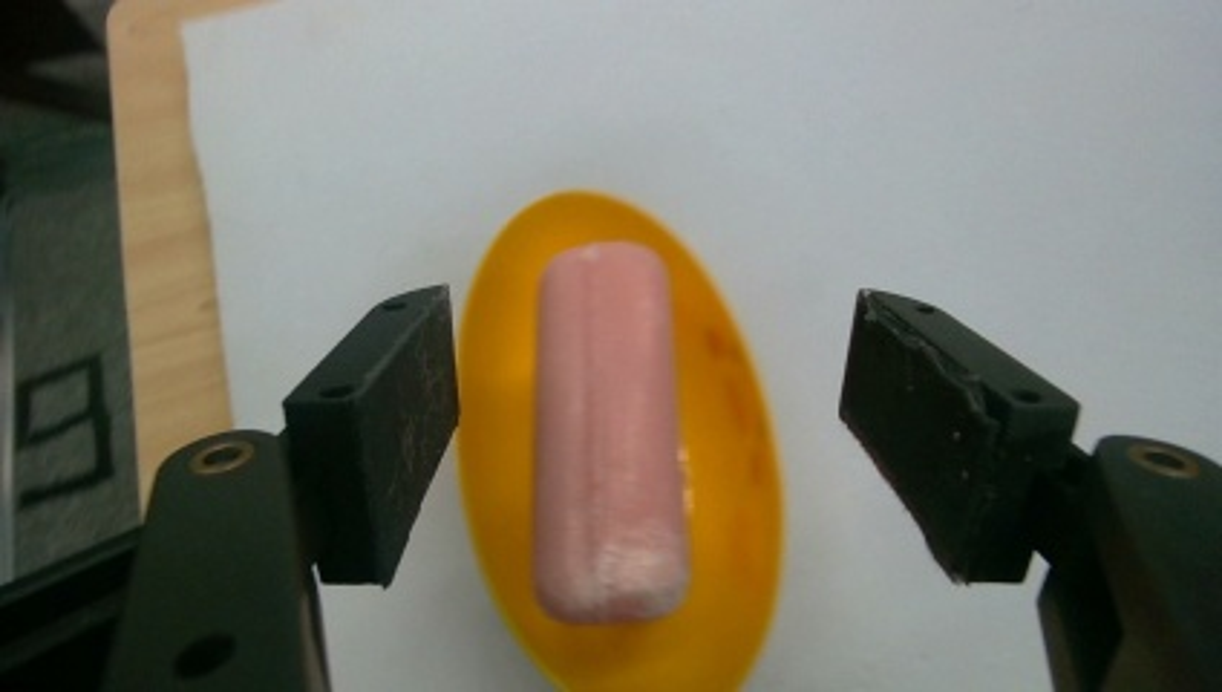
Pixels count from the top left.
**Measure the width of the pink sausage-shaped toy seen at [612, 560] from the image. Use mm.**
26 mm

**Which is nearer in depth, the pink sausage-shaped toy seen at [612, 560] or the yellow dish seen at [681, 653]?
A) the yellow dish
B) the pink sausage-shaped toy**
B

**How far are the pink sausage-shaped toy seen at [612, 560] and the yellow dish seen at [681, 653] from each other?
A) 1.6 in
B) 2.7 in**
A

